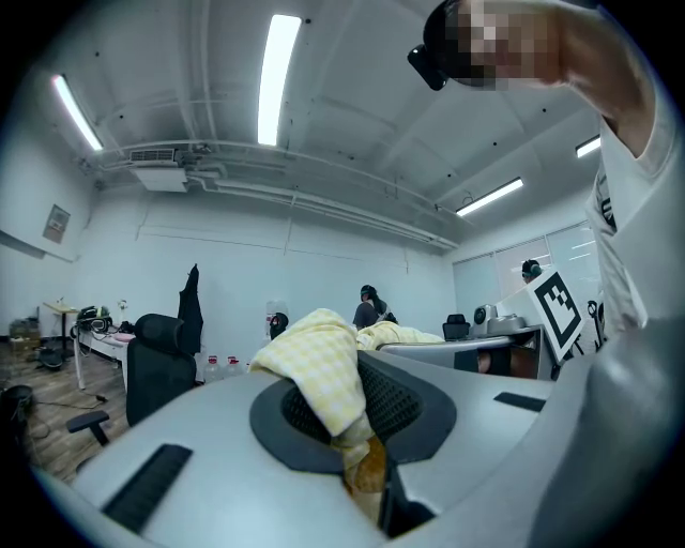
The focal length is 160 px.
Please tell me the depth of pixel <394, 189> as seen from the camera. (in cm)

It's 283.6 cm away.

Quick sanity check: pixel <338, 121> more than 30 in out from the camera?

yes

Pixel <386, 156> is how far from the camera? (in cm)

The depth is 215.4 cm.

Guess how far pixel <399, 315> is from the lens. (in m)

Close to 2.867 m.

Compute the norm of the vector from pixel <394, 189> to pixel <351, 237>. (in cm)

About 126.5 cm.

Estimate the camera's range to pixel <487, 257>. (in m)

Somewhere near 2.673 m.

